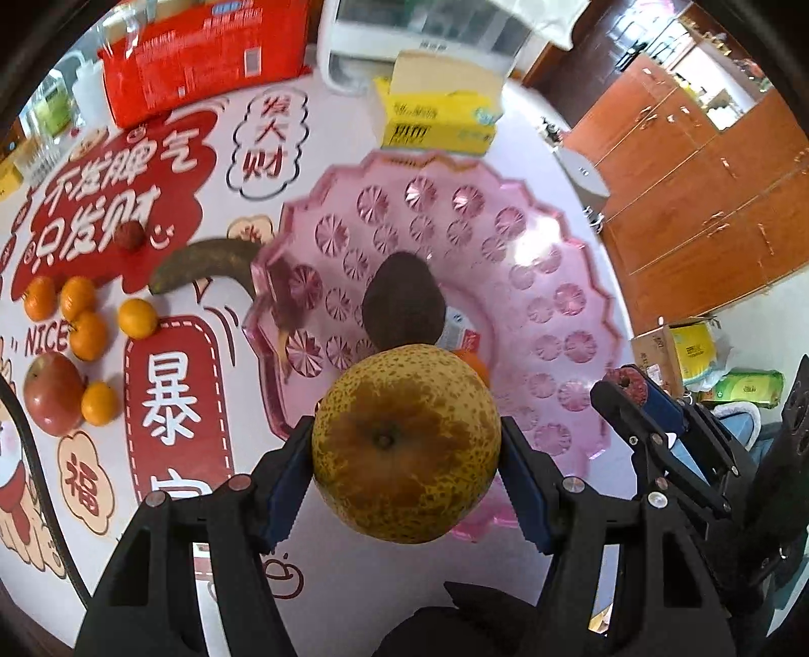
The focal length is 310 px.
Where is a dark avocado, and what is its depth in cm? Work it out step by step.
Position in the image: (403, 301)
Opposite edges: (361, 305), (443, 294)
Size in pixels = √((443 − 361)² + (305 − 294)²) = 83 px
Real size ≈ 5.4 cm
Depth = focal length × real size / size in pixels = 310 × 5.4 / 83 = 20.2 cm
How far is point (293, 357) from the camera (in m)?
0.16
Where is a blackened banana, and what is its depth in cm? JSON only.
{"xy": [203, 263], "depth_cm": 19.1}
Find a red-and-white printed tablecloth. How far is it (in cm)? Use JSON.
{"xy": [167, 405], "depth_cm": 18.0}
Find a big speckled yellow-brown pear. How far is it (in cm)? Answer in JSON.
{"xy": [406, 445], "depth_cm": 8.9}
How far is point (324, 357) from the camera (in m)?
0.19
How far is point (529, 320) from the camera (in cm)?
25.7
